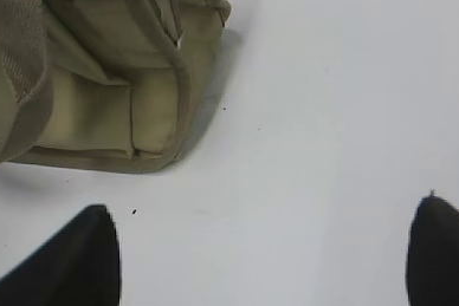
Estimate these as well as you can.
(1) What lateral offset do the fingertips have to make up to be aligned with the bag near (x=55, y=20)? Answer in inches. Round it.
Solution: 4 inches to the left
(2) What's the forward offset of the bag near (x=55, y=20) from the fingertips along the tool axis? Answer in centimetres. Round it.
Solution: 20 centimetres
